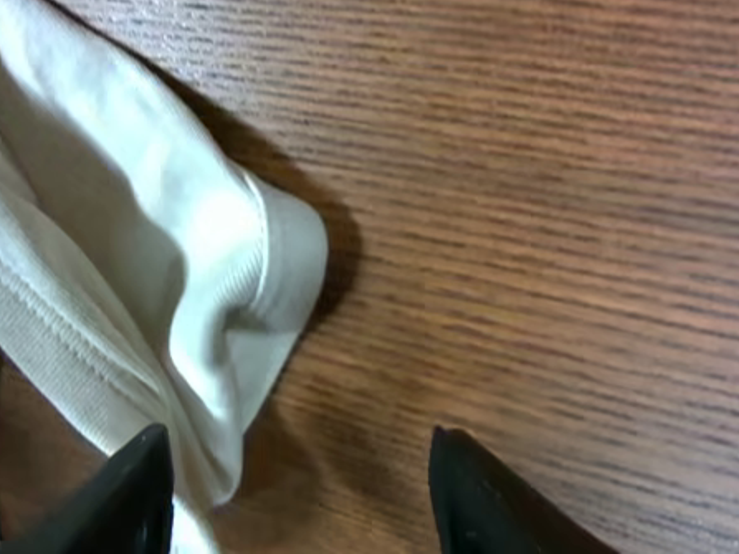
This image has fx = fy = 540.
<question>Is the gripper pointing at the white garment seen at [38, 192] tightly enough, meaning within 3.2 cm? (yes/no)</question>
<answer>no</answer>
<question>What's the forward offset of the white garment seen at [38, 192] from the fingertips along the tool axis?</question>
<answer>47 mm</answer>
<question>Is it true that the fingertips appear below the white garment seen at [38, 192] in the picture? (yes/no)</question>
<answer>yes</answer>
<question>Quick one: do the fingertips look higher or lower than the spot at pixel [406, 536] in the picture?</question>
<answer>higher</answer>
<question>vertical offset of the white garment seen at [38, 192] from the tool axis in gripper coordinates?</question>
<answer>32 mm up</answer>
